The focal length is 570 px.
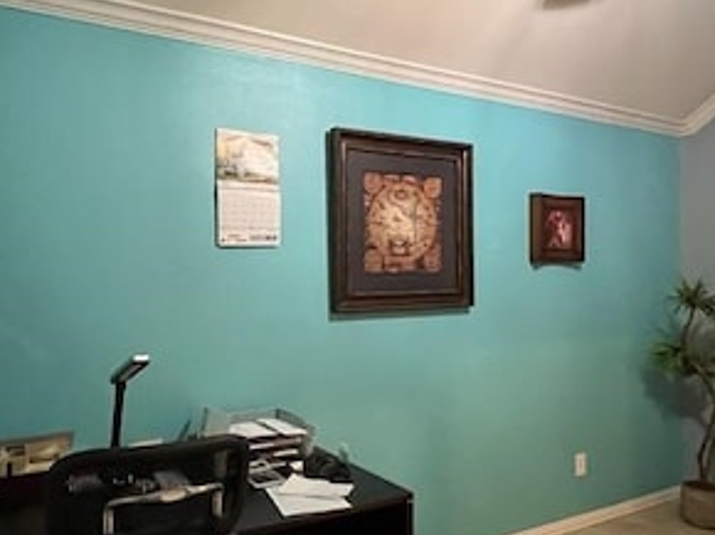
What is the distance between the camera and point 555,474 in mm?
3020

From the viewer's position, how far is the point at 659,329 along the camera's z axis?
351 centimetres

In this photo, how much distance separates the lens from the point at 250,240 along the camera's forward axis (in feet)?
7.11

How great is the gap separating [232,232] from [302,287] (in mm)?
364

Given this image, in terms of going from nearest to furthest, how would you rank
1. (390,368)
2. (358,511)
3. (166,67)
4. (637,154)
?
(358,511) → (166,67) → (390,368) → (637,154)

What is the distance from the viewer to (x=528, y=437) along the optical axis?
2926 mm

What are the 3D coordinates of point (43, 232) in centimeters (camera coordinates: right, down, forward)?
(-104, -11, 180)

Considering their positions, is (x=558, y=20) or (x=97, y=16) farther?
(x=558, y=20)

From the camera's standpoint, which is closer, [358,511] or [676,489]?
[358,511]

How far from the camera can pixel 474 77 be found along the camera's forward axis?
2.72 meters

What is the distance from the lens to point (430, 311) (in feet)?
8.62

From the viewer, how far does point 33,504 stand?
1.59 m

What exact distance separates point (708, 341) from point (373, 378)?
2.21 meters

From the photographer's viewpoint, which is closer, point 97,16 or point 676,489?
point 97,16

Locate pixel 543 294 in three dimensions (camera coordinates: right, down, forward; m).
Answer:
(0.95, 0.14, 3.00)

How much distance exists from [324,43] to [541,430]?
7.09ft

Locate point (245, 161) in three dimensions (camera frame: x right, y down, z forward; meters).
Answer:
(-0.44, -0.41, 2.16)

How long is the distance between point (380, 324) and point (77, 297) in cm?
123

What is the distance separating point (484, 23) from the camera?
8.03ft

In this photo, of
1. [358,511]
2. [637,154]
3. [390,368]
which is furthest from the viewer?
[637,154]

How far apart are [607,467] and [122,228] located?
111 inches

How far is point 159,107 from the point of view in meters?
2.00

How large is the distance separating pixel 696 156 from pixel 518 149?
1403 millimetres
